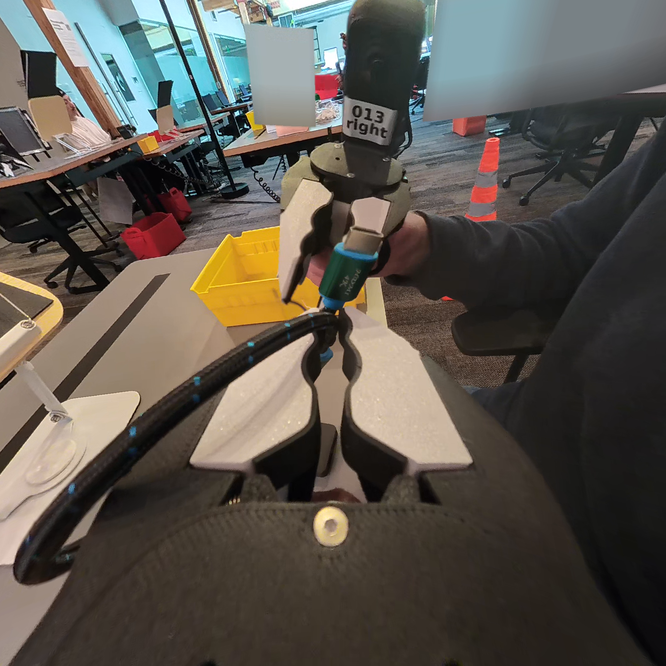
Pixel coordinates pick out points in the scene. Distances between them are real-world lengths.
1. how far the point at (260, 273) from the point at (99, 184)
3.56 meters
2. closer one? the point at (12, 334) / the point at (154, 206)
The point at (12, 334)
3. Please tell me whether the point at (99, 184) or the point at (260, 273) is farther from the camera.
The point at (99, 184)
4. Pick the farther one: the point at (20, 404) or the point at (88, 57).
The point at (88, 57)
